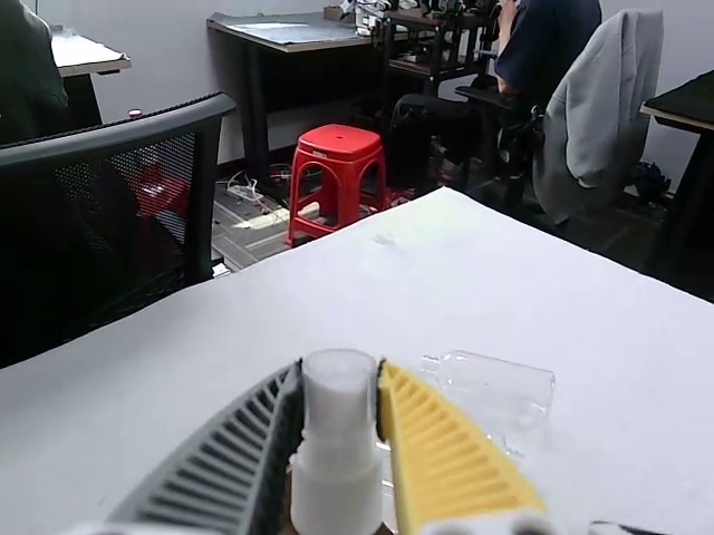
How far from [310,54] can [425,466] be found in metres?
2.445

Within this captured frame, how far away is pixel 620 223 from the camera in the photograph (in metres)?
2.195

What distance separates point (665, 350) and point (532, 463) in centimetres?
21.5

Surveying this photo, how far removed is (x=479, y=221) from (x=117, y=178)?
46.4 centimetres

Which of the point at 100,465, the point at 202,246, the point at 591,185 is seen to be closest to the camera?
the point at 100,465

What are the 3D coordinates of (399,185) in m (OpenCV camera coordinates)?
(0.185, -0.372, 2.259)

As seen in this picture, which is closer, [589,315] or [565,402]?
[565,402]

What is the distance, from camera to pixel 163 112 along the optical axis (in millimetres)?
491

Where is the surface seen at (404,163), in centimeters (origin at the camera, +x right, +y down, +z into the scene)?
(19.7, -45.5, 217.7)

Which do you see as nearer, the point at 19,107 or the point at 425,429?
the point at 425,429

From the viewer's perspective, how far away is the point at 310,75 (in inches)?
94.98

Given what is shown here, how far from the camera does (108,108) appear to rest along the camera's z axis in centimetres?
214.3

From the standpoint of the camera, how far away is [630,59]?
59.26 inches

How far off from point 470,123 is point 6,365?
1.763 metres

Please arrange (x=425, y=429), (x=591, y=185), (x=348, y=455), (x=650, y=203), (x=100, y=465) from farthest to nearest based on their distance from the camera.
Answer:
(x=650, y=203)
(x=591, y=185)
(x=100, y=465)
(x=348, y=455)
(x=425, y=429)

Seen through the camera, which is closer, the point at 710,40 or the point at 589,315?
the point at 589,315

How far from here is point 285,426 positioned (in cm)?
10.2

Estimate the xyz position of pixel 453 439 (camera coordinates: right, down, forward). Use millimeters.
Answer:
(18, 33, 96)

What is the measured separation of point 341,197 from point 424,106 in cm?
48.2

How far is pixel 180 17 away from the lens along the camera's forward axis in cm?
219.9

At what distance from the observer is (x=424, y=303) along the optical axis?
0.553 m

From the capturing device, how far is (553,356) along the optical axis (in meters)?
0.491

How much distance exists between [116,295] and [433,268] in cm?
38.7
